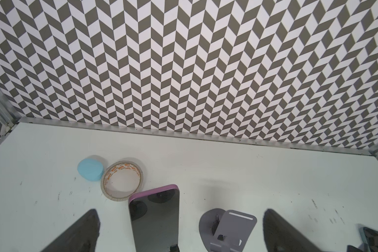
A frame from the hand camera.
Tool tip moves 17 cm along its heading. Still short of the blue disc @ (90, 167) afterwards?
yes
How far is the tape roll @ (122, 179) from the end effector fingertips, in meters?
About 0.339 m straight-line.
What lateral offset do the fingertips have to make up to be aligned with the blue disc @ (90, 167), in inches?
From here, 7.8 in left.
